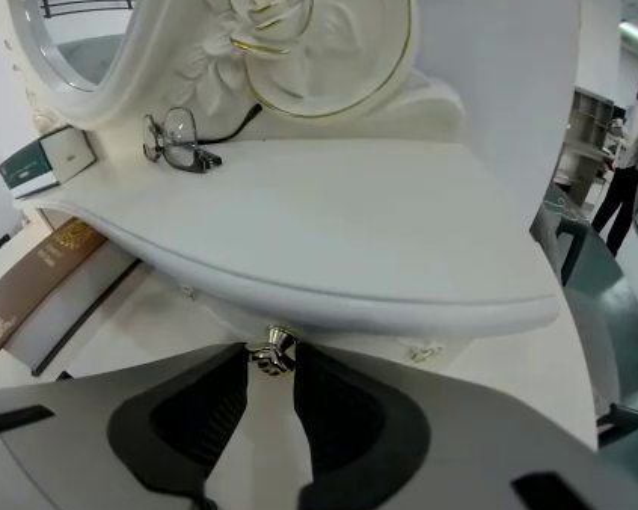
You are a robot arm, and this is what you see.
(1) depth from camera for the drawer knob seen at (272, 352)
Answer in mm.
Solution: 103mm.
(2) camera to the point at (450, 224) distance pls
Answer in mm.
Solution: 93mm.
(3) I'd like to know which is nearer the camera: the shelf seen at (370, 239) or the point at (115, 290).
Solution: The shelf seen at (370, 239).
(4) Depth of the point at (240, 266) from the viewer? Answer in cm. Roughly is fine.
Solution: 9cm.
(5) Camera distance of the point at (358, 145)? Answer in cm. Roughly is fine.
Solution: 15cm.
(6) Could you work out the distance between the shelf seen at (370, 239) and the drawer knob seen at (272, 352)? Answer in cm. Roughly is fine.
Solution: 7cm.
